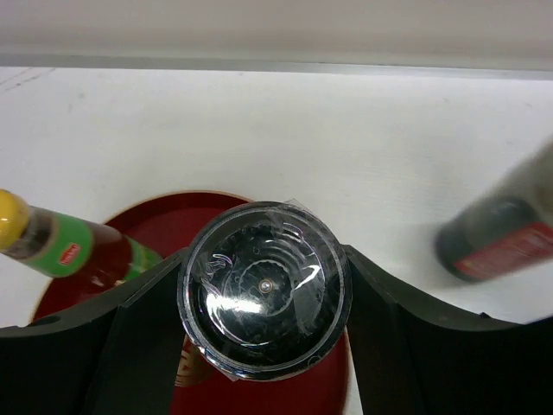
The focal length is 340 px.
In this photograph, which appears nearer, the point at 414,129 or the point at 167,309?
the point at 167,309

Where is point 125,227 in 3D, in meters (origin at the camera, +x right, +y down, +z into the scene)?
(-0.163, 0.019, 0.363)

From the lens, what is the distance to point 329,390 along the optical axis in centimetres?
29.4

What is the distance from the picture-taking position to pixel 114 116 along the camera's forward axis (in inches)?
16.88

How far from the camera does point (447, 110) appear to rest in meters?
0.390

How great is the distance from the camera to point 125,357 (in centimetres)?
8.1

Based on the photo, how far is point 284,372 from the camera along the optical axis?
4.40 inches

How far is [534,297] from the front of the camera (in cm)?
31.2

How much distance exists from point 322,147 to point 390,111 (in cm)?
9.2

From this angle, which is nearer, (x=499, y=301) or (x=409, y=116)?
(x=499, y=301)

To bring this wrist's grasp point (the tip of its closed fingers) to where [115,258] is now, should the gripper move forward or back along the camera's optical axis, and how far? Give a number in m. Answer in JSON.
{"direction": "forward", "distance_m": 0.100}

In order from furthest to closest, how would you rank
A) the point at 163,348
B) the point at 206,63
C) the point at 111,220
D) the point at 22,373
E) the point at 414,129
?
the point at 206,63
the point at 414,129
the point at 111,220
the point at 163,348
the point at 22,373

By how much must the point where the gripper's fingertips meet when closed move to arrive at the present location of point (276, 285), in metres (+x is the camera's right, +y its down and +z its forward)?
(0.004, 0.007, -0.029)

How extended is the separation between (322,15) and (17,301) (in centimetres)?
45.6

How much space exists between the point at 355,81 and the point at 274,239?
1.138 feet

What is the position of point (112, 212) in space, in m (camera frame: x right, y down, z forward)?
(-0.187, 0.002, 0.382)

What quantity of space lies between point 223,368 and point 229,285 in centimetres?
2.7

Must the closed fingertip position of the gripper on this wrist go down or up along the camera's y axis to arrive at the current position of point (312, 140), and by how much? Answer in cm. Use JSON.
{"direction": "up", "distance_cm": 9.9}

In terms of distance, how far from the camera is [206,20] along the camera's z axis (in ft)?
1.348

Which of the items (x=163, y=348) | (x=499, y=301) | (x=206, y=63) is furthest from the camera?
(x=206, y=63)

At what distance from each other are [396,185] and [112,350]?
335 mm

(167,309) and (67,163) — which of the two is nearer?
(167,309)

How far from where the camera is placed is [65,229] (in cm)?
20.8

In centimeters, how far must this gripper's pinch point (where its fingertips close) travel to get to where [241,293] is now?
3.1

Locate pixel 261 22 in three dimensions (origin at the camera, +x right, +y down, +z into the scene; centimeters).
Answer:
(-2.0, -22.4, 40.4)

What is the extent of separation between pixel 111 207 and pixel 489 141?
430mm

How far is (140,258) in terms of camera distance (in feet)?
0.927
